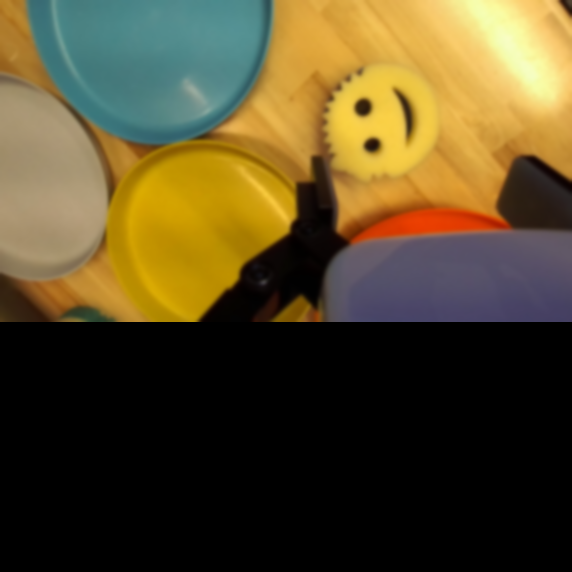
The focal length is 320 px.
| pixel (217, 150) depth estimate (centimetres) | 34 |
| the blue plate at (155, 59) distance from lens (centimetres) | 33 |
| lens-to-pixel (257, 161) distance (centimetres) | 34 |
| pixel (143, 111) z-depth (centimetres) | 35 |
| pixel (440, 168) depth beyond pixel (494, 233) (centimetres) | 24 |
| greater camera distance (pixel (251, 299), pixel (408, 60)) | pixel (408, 60) |
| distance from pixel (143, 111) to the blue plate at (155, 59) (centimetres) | 6 |
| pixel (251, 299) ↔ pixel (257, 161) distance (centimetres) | 25 |
